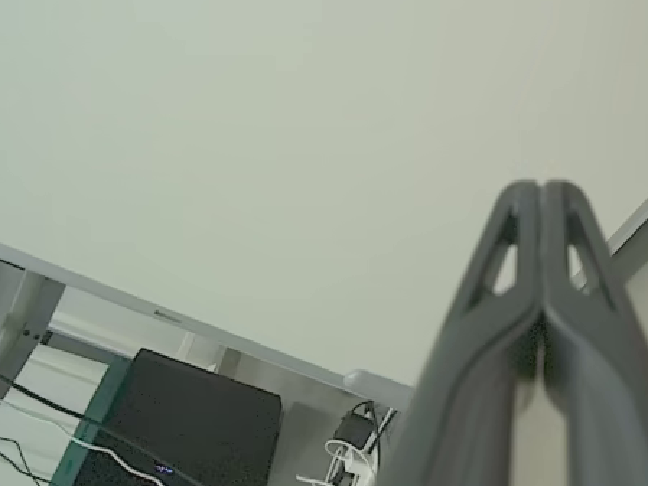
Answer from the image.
Does pixel x=381, y=387 appear deeper in the image than pixel x=126, y=390?
No

Find the depth of pixel x=358, y=6. Give it in millimeters. Use a full sentence.
The scene depth at pixel x=358, y=6 is 702 millimetres.

Nearer to camera: pixel x=335, y=480, or pixel x=233, y=241? Use a full sentence.
Measured from the camera, the closer of pixel x=335, y=480 and pixel x=233, y=241 is pixel x=233, y=241.

How far away from the viewer does pixel x=280, y=42 sit in millimeters? Use a full sentence.
From the lens, pixel x=280, y=42 is about 743 millimetres away.

does pixel x=3, y=292 sit further than 3000 millimetres away from the lens
No

